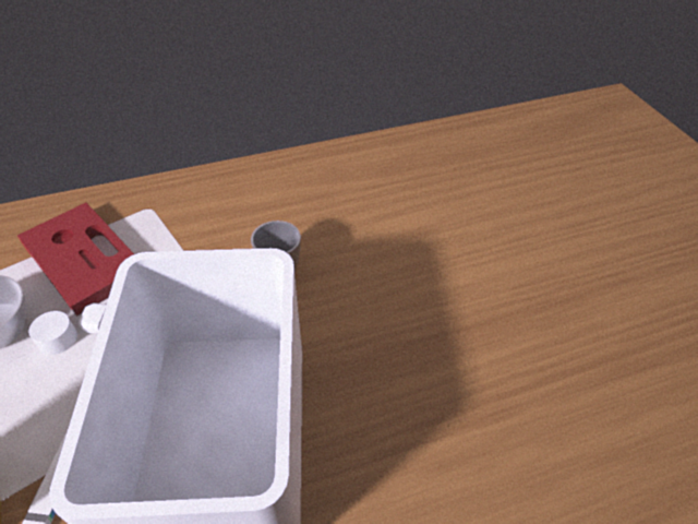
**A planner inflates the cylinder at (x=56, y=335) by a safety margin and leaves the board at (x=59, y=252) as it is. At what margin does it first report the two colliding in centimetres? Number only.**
1.0

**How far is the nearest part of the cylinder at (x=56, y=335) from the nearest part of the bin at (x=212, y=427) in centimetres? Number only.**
7.9

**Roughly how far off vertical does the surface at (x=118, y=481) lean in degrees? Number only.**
0

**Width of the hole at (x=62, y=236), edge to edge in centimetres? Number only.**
2.1

